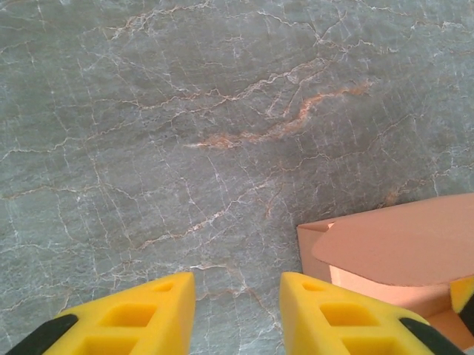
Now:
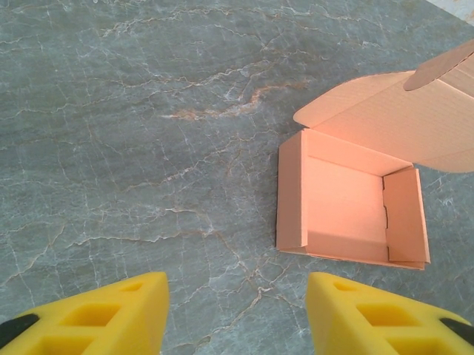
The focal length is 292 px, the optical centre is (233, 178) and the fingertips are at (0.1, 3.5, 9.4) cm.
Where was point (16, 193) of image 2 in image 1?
[8, 262]
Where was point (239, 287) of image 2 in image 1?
[273, 352]
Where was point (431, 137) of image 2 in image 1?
out of view
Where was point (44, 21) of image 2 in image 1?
[34, 21]
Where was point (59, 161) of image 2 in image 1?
[60, 216]
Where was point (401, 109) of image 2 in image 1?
out of view
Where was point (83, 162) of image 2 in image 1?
[89, 215]
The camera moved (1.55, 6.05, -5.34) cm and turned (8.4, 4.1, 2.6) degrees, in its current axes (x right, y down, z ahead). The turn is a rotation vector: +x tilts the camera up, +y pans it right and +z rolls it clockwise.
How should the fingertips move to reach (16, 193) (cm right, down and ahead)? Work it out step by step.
In image 1: (8, 262)
Lens distortion: small
With the camera's turn undone = (8, 262) rotated by (-8.4, -4.1, -2.6) degrees = (-37, 330)
Disparity in y = 330 - 193 = 137 px
Pixels from centre = 330 - 178 = 152 px
Depth = (focal length · move down - pixels from centre · move ahead) / disparity = (292 · 6.05 - 152 · (-5.34)) / 137 = (1766.6 - (-811.68)) / 137 = 2578.28 / 137 = 18.8 cm
Right of the camera = (x - centre x) · depth / focal length = (16 - 233) · 18.8 / 292 = -14.0 cm
Down from the camera = (y - centre y) · depth / focal length = (193 - 178) · 18.8 / 292 = 1.0 cm
From the fingertips = (right, down, depth) - fingertips = (-14.0, 1.0, 18.8) - (0.1, 3.5, 9.4) = (-14.1, -2.5, 9.4) cm
Between the fingers? no
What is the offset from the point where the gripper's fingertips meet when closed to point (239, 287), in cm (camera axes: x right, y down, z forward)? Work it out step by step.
In image 1: (273, 352)
Lens distortion: small
With the camera's turn undone = (273, 352) rotated by (-8.4, -4.1, -2.6) degrees = (265, 412)
Disparity in y = 412 - 287 = 125 px
Pixels from centre = 412 - 178 = 234 px
Depth = (focal length · move down - pixels from centre · move ahead) / disparity = (292 · 6.05 - 234 · (-5.34)) / 125 = (1766.6 - (-1249.56)) / 125 = 3016.16 / 125 = 24.1 cm
Right of the camera = (x - centre x) · depth / focal length = (239 - 233) · 24.1 / 292 = 0.5 cm
Down from the camera = (y - centre y) · depth / focal length = (287 - 178) · 24.1 / 292 = 9.0 cm
From the fingertips = (right, down, depth) - fingertips = (0.5, 9.0, 24.1) - (0.1, 3.5, 9.4) = (0.4, 5.5, 14.7) cm
Between the fingers? no
